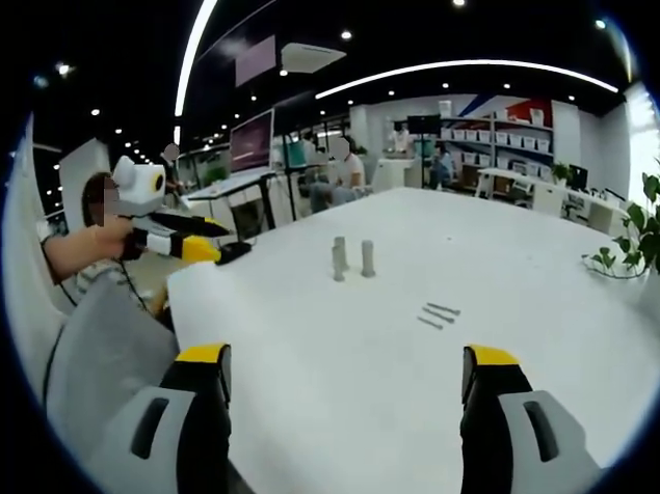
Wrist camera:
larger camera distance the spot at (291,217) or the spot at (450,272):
The spot at (291,217).
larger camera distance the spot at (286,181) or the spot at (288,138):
The spot at (286,181).
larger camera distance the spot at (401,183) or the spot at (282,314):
The spot at (401,183).
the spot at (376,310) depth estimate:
31 centimetres.
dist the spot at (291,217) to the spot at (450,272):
211 centimetres.
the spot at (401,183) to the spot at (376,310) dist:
358 centimetres.
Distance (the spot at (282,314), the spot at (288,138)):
190 centimetres.
